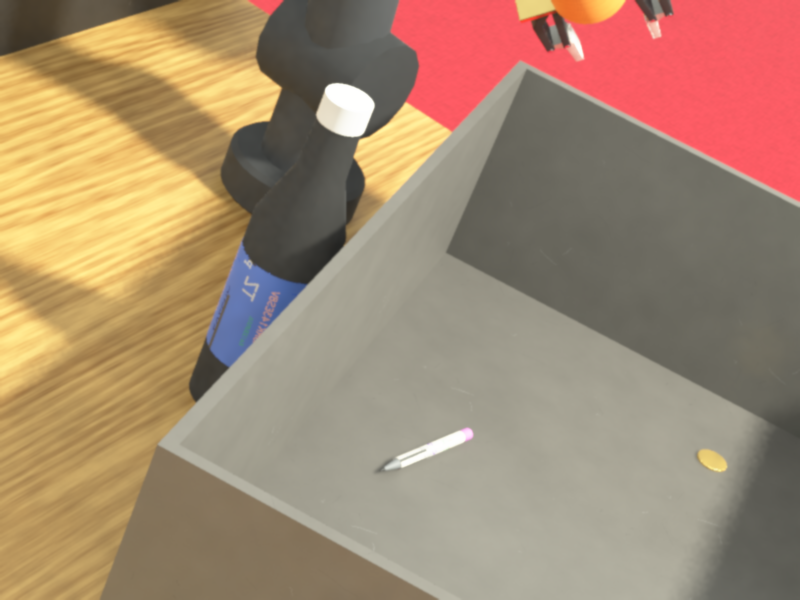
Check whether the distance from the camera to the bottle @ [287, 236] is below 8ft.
Yes
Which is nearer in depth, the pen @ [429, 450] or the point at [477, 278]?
The pen @ [429, 450]
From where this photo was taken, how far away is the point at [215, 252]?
Approx. 4.8ft
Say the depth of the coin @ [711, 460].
Approx. 4.8ft
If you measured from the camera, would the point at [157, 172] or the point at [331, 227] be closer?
The point at [331, 227]
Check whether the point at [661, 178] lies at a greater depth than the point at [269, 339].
Yes
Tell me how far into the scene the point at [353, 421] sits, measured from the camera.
Approx. 4.4ft
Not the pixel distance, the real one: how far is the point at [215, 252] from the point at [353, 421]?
Approx. 0.6ft
